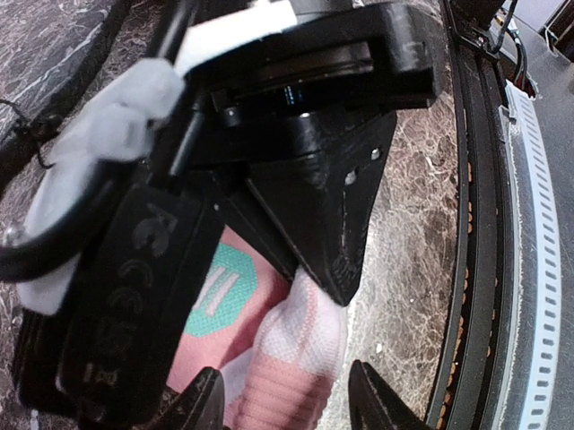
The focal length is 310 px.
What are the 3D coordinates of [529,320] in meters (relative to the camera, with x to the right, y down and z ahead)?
(0.180, 0.075, 0.163)

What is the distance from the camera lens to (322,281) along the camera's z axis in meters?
0.11

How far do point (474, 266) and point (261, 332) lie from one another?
153mm

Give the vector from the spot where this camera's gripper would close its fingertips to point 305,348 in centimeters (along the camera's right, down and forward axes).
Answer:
(0.7, -0.5, 1.2)

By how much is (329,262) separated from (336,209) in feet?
0.07

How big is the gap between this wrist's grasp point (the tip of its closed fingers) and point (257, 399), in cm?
1.7

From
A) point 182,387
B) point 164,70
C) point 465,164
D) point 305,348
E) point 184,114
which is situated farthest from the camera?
point 465,164

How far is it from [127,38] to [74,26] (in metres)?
0.08

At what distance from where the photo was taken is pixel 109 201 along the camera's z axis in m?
0.04

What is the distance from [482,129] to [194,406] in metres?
0.29

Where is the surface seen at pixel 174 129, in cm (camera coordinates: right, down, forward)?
(-2.3, -1.9, 6.3)

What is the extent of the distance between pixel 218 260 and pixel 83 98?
0.16 meters

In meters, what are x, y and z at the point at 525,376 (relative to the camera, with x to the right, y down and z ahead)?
(0.171, 0.112, 0.146)

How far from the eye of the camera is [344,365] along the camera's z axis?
143 mm

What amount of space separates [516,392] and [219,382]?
0.20m

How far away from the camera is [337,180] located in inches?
3.02

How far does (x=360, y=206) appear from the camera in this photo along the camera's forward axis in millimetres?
113

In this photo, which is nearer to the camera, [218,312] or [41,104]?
[218,312]

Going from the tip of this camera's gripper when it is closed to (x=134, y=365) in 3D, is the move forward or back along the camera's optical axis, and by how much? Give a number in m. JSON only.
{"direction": "back", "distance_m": 0.049}

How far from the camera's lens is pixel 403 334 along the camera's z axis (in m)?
0.15

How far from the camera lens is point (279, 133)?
2.57 inches

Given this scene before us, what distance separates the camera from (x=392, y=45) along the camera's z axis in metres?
0.04

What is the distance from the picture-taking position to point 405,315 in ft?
0.52

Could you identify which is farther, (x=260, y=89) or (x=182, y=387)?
(x=182, y=387)

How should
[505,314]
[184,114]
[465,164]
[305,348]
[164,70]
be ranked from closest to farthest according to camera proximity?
1. [164,70]
2. [184,114]
3. [305,348]
4. [505,314]
5. [465,164]

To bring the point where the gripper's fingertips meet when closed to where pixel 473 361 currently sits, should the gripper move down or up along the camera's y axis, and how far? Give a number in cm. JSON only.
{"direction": "down", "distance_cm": 3.9}

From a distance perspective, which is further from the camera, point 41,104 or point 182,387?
point 41,104
